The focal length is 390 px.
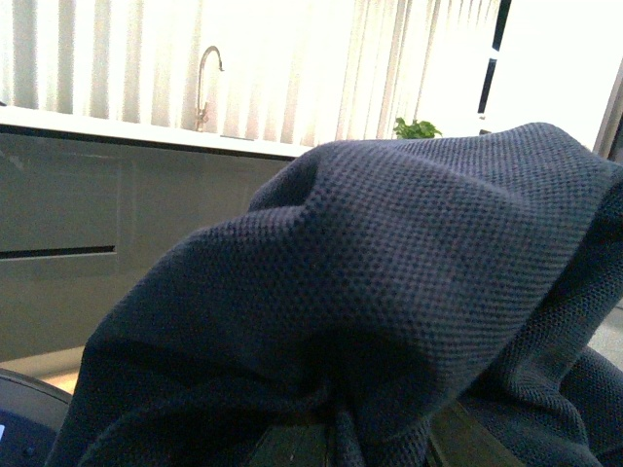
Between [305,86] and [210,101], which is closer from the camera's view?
[210,101]

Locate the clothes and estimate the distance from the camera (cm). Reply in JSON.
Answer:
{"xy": [390, 264], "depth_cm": 5.9}

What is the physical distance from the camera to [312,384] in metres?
0.071

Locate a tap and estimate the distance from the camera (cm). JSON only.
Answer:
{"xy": [201, 116], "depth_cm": 155.1}

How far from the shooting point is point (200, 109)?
1.558 m

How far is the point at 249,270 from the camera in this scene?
64 mm

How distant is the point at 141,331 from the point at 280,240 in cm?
4.1

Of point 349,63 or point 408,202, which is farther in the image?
point 349,63

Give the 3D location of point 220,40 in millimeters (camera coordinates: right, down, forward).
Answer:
(-365, -791, 1537)

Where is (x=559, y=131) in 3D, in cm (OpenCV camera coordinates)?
(4.7, -2.0, 7.3)

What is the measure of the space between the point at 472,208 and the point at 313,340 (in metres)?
0.034

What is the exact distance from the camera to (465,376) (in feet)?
0.200

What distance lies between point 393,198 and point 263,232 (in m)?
0.022

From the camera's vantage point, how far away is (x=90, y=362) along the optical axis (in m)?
0.086

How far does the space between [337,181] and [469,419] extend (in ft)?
0.151

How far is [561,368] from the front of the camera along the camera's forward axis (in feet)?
0.288

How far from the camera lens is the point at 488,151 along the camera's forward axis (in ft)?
0.245

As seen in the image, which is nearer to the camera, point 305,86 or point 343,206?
point 343,206

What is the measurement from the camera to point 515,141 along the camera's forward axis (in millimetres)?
74
